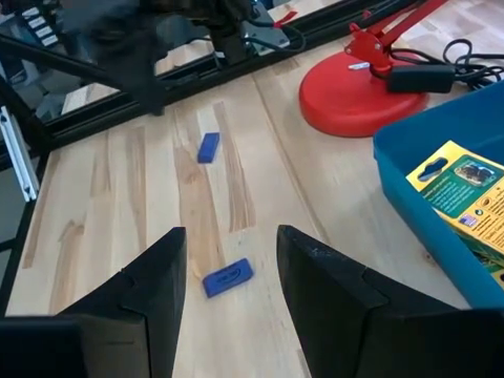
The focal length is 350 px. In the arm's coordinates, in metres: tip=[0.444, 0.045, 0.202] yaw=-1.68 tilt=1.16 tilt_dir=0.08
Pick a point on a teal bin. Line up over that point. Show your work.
Teal bin: at (490, 121)
Going straight down, the gripper lands: below the picture
Gap right in the picture: about 0.197 m
Gap up in the picture: about 0.199 m
Picture right, in the arm's axes = (cos(yaw), sin(yaw)) = (cos(-1.68), sin(-1.68)) = (-0.109, -0.994)
Picture up, in the arm's axes = (-sin(yaw), cos(yaw)) = (0.994, -0.109)
Move = gap right * picture right + gap up * picture up = 0.197 * (-0.109, -0.994) + 0.199 * (0.994, -0.109) = (0.176, -0.218) m
New position = tip + move = (0.444, 0.045) + (0.176, -0.218) = (0.620, -0.173) m
Distance to move = sqrt(0.176^2 + (-0.218)^2) = 0.280 m
Lined up already (within 0.02 m)? 0.280 >= 0.02, so no
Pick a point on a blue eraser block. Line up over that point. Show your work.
Blue eraser block: at (235, 273)
Going straight down, the gripper lands: below the picture
Gap right in the picture: about -0.060 m
Gap up in the picture: about 0.105 m
Picture right, in the arm's axes = (cos(yaw), sin(yaw)) = (cos(-1.68), sin(-1.68)) = (-0.109, -0.994)
Picture up, in the arm's axes = (-sin(yaw), cos(yaw)) = (0.994, -0.109)
Move = gap right * picture right + gap up * picture up = -0.060 * (-0.109, -0.994) + 0.105 * (0.994, -0.109) = (0.111, 0.048) m
New position = tip + move = (0.444, 0.045) + (0.111, 0.048) = (0.555, 0.093) m
Distance to move = sqrt(0.111^2 + 0.048^2) = 0.121 m
Lined up already (within 0.02 m)? 0.121 >= 0.02, so no
